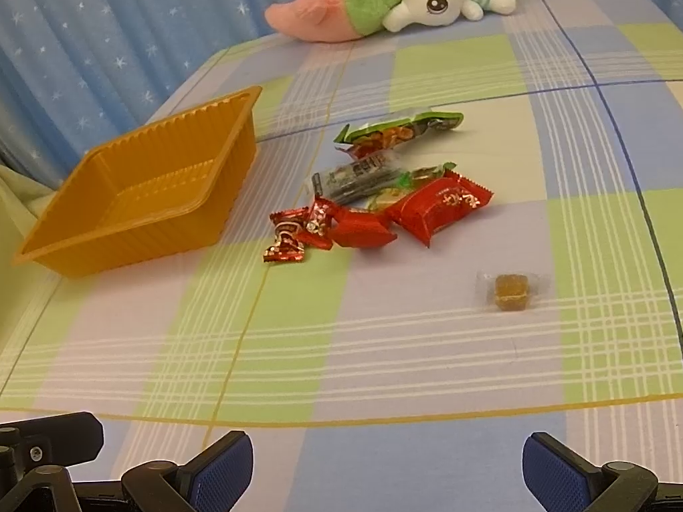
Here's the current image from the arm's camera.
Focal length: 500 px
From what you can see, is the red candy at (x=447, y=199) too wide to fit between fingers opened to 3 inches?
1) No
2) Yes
1

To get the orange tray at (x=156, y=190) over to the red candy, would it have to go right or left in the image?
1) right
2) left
1

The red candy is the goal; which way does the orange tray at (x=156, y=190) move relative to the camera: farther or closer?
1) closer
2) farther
1

